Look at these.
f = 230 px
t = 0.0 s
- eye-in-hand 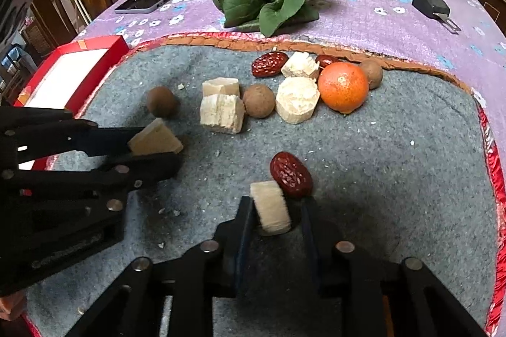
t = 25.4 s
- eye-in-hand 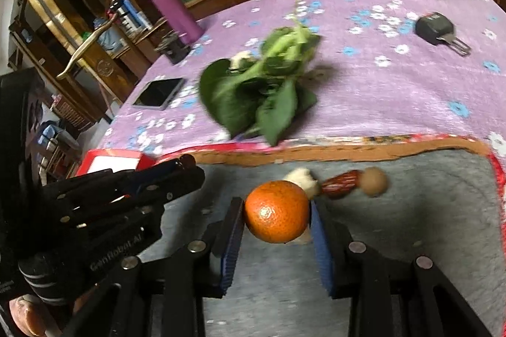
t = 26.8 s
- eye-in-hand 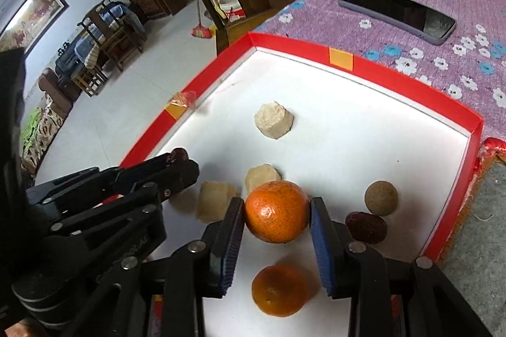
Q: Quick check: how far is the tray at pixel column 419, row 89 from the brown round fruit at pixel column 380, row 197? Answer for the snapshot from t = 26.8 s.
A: 94mm
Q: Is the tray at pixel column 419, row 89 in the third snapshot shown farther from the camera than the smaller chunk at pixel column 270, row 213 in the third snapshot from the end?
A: yes
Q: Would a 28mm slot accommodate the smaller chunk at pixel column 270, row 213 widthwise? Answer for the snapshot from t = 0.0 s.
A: yes
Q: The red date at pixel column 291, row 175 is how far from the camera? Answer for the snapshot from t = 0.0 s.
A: 121mm
